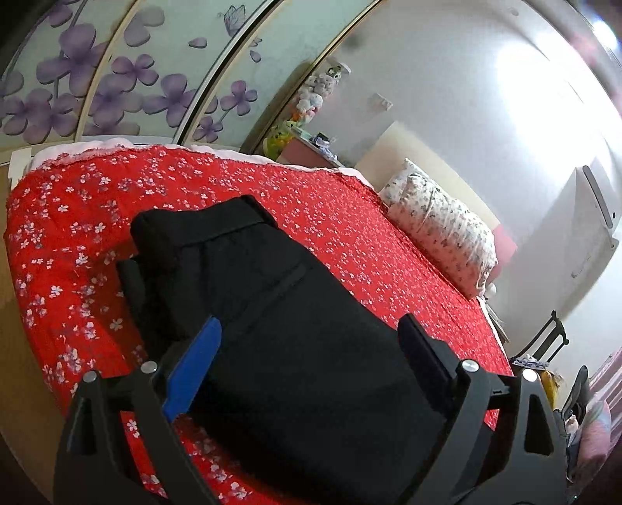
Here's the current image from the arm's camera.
Depth ordering question: the spot at [228, 172] in front of the spot at [460, 98] relative to the camera?
Yep
Give a pixel on a pillow, and its distance along the optical axis in cm.
[443, 229], 107.2 centimeters
Can you measure the bed located at [350, 241] to the spot at [130, 370]?
Between the bed located at [350, 241] and the spot at [130, 370], the distance is 49.6 centimeters.
What's the distance from my viewpoint to the spot at [165, 258]?
The z-distance from the camera to the spot at [165, 258] is 13.2 centimeters.
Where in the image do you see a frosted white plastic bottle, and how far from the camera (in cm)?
This photo doesn't show any frosted white plastic bottle.
